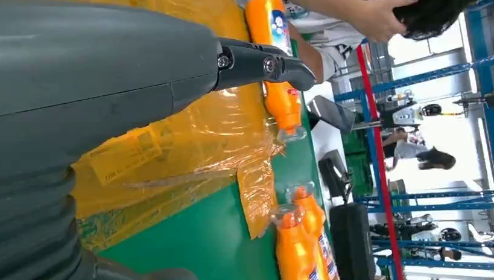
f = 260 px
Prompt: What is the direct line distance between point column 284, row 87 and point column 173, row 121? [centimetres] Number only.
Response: 27.3

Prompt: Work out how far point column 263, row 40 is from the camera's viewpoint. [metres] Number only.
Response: 0.503

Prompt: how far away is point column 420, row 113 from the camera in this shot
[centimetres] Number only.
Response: 420.7

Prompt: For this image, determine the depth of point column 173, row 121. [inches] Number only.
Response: 12.1

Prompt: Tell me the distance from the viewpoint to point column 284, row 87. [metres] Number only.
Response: 0.513

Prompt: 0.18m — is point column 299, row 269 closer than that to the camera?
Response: No

